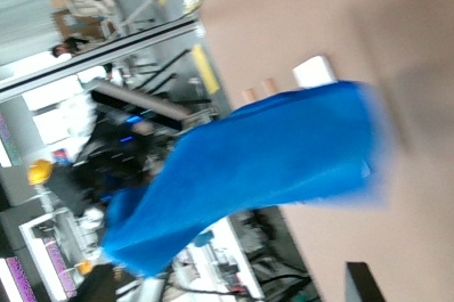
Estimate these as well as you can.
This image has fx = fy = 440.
How far is the towel at pixel [245, 170] beyond where the jaws currently end, along the gripper axis in m?
0.128 m.
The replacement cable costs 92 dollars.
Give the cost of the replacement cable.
92 dollars
Please report the left/right offset of the towel at pixel [245, 170] from the gripper. Measure in m.
Right 0.003 m.
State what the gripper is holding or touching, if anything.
It can't be told for sure from this photo whether the gripper is holding or touching anything.
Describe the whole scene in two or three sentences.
A blurry bright blue piece of cloth stretches across the middle of a tilted view, over a plain tan surface. A small white object and a couple of small light brown pieces sit on the tan surface near the cloth. The background on the left is a cluttered room with dark equipment, bright screens or panels, and something yellow.
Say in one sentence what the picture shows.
The picture shows a blue cloth, blurred by motion, above a tan surface with a cluttered workspace behind it.
